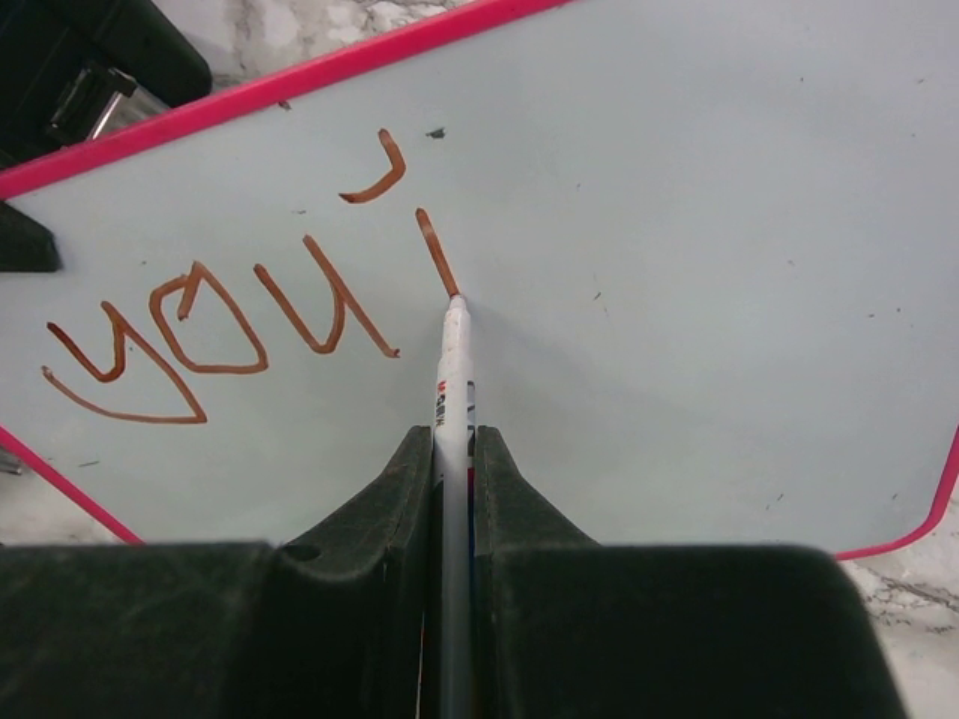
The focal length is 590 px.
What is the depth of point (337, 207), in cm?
15.7
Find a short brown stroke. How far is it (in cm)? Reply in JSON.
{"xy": [188, 283], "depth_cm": 17.0}
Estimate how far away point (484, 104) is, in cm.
14.1
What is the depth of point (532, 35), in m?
0.13
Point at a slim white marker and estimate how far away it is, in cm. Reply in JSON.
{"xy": [451, 427], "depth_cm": 13.7}
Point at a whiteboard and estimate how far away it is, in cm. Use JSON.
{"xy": [691, 205], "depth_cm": 15.9}
